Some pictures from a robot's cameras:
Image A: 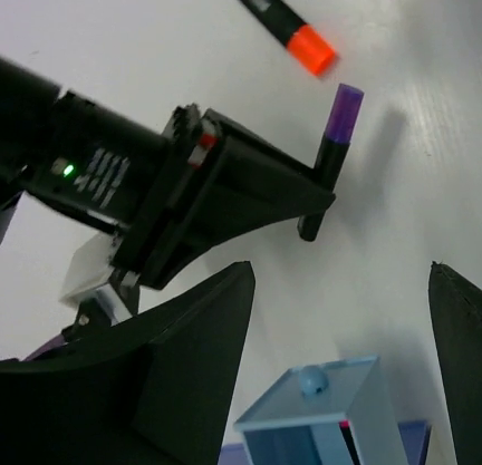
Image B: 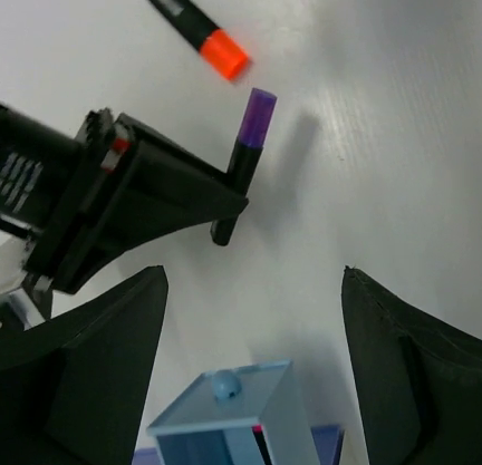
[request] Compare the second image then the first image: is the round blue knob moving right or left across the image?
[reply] right
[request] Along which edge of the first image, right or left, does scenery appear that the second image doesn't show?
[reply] left
